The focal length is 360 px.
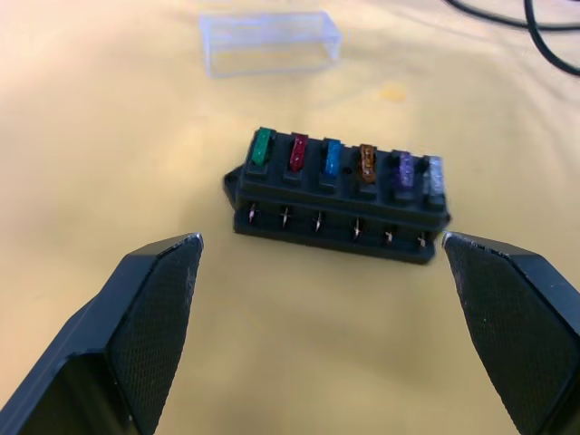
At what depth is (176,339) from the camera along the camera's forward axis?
3.18 inches

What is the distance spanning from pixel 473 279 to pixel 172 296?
0.07 meters

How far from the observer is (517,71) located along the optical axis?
0.904ft

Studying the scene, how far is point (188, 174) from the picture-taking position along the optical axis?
0.19 metres

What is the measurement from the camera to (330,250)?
170 mm

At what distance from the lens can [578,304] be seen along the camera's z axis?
6.3cm

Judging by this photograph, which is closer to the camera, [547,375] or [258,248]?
[547,375]

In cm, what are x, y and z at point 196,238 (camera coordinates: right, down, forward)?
(-2.6, 0.7, 9.9)

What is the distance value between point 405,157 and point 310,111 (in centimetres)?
8.6

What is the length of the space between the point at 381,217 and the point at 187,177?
0.10 m

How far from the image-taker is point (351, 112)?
9.01 inches

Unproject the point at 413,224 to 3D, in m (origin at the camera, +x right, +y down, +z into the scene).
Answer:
(0.053, 0.004, 0.152)

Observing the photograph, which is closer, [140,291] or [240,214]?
[140,291]

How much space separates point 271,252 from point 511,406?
0.365 feet

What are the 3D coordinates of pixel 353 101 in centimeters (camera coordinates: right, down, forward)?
(4.3, -7.5, 23.5)

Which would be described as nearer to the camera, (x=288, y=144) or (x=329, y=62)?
(x=288, y=144)

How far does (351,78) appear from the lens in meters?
0.25

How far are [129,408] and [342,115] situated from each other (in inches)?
7.90

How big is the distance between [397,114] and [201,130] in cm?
12.4

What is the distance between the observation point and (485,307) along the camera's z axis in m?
0.08

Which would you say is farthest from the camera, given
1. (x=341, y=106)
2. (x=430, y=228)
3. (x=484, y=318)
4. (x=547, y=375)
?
(x=341, y=106)

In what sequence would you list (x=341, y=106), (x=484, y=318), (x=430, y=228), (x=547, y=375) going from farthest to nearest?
(x=341, y=106) > (x=430, y=228) > (x=484, y=318) > (x=547, y=375)

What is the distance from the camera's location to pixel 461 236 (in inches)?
3.82
